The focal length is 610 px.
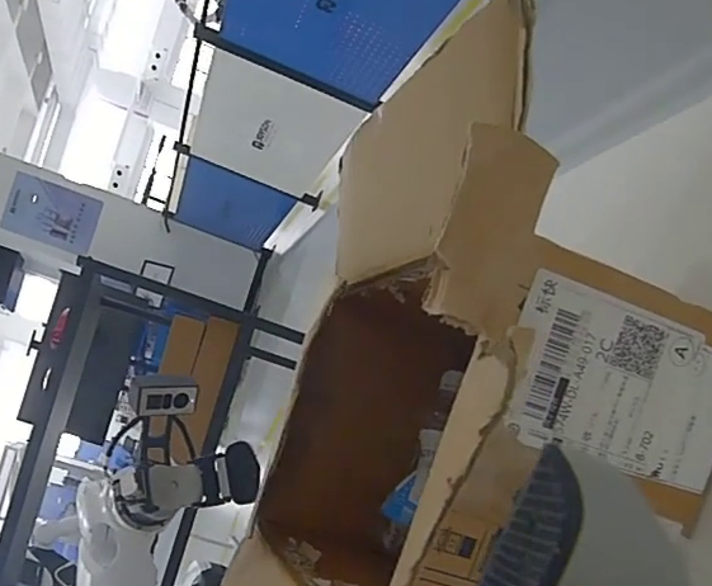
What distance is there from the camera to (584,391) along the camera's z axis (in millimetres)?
331

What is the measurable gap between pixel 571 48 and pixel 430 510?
78.69 inches

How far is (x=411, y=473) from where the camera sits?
561 mm

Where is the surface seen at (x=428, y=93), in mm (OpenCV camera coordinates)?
(39, -117, 413)

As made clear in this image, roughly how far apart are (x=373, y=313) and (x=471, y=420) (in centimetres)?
40.2

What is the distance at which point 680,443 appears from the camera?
343 millimetres

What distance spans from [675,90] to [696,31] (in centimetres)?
14.1

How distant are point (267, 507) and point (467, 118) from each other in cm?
39.4

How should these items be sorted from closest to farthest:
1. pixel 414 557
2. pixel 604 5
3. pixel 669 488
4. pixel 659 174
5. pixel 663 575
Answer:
1. pixel 663 575
2. pixel 414 557
3. pixel 669 488
4. pixel 659 174
5. pixel 604 5

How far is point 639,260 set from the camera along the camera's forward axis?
48.4cm

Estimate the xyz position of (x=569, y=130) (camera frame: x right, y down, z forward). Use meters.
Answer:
(0.531, -0.402, 1.798)

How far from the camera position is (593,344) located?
0.337 metres

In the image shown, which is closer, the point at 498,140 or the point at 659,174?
the point at 498,140

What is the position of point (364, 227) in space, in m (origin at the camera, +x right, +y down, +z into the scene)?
(0.001, -0.047, 0.520)

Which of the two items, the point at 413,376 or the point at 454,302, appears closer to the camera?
the point at 454,302

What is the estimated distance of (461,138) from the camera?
0.368 metres

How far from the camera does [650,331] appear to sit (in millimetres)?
344

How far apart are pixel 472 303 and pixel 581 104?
171.8cm

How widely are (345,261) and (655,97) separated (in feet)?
3.931

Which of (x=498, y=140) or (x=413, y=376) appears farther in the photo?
(x=413, y=376)

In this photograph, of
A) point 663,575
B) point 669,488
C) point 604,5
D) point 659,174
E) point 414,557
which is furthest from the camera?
point 604,5

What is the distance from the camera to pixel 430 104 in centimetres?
40.9

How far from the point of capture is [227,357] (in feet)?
3.825
